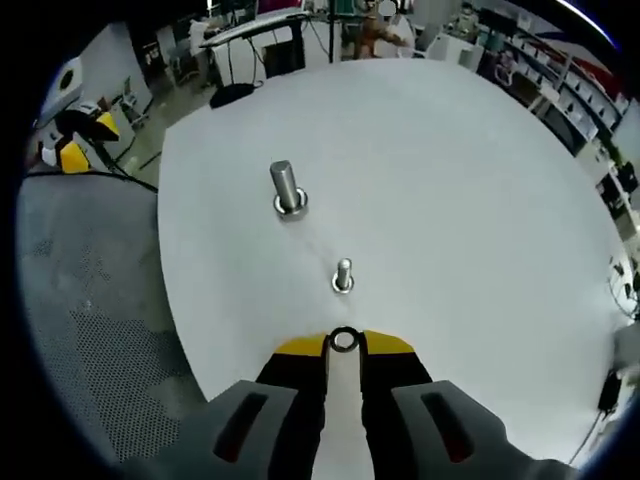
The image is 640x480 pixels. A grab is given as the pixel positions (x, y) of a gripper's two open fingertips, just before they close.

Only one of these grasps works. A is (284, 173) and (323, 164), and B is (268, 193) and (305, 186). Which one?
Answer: B

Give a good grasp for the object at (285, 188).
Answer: [[266, 196], [307, 184]]

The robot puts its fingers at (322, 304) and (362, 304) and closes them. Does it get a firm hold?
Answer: No

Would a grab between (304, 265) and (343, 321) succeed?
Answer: No

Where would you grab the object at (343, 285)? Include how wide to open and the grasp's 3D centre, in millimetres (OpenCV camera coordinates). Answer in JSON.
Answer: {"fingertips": [[323, 275], [362, 276]], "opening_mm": 31, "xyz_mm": [8, 28, 168]}

